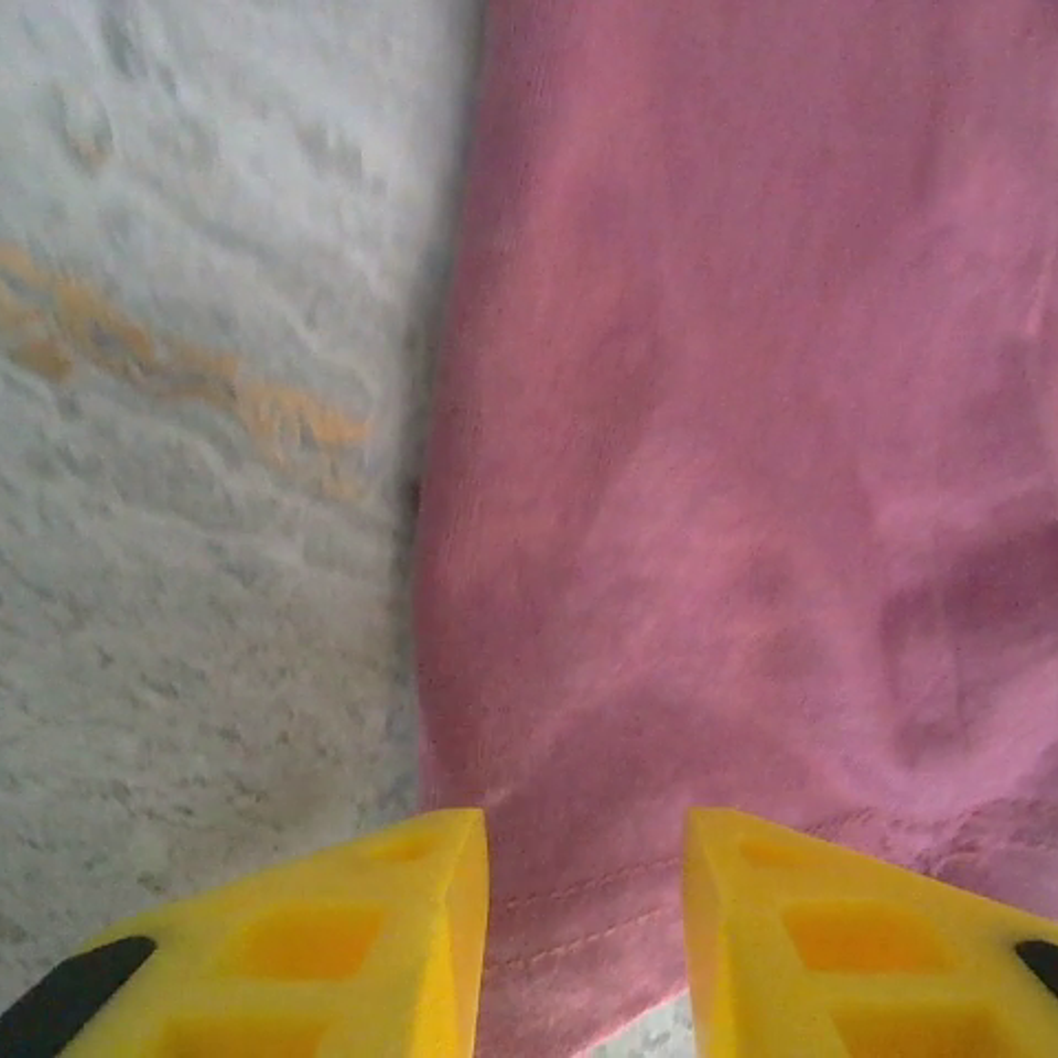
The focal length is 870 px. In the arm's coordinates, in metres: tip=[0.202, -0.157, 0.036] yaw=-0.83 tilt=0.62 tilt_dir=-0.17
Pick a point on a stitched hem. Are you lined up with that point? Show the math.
Stitched hem: at (594, 915)
Going straight down, the gripper lands at: (503, 792)
Error right in the picture ≈ 0.014 m
Error up in the picture ≈ -0.021 m
Picture right, in the arm's axes = (cos(yaw), sin(yaw)) = (cos(-0.83), sin(-0.83)) = (0.675, -0.738)
Picture up, in the arm's axes = (-sin(yaw), cos(yaw)) = (0.738, 0.675)
Move = error right × picture right + error up × picture up = 0.014 × (0.675, -0.738) + (-0.021) × (0.738, 0.675) = (-0.006, -0.025) m
Goal = tip + move = (0.202, -0.157) + (-0.006, -0.025) = (0.196, -0.182) m
Distance to move = √((-0.006)² + (-0.025)²) = 0.026 m
Lined up (within 0.02 m)? 0.026 ≥ 0.02, so no
